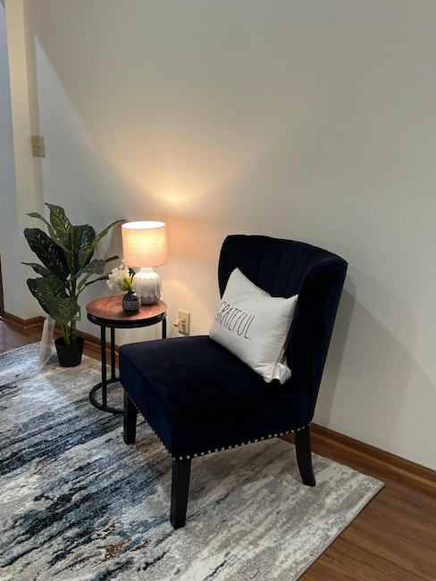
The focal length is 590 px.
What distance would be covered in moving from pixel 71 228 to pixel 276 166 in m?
1.19

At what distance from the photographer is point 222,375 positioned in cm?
207

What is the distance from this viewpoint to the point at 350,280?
2359mm

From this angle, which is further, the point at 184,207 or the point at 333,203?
the point at 184,207

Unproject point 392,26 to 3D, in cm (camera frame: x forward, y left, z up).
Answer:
(208, -62, 94)

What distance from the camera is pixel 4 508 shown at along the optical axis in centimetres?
207

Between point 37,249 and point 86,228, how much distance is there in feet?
0.93

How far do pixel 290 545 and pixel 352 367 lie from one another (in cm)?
78

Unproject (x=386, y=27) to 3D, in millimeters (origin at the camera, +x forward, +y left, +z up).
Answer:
(2092, -600, 941)

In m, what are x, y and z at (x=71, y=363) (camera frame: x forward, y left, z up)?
(3.21, 0.81, -0.40)

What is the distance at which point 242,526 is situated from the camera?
203 centimetres

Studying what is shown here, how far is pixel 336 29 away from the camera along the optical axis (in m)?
2.21

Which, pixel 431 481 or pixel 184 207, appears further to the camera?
pixel 184 207

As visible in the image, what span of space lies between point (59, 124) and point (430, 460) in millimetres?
2622

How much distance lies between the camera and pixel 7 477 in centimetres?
224

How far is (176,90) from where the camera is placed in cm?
277

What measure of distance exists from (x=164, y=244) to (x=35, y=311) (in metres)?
1.47

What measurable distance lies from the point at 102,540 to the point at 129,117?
6.68 ft

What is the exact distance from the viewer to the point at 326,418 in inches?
101

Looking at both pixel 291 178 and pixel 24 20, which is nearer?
pixel 291 178

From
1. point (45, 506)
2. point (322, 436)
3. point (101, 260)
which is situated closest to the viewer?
point (45, 506)

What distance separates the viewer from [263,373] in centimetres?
207

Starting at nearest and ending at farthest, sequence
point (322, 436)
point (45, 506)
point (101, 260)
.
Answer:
point (45, 506)
point (322, 436)
point (101, 260)
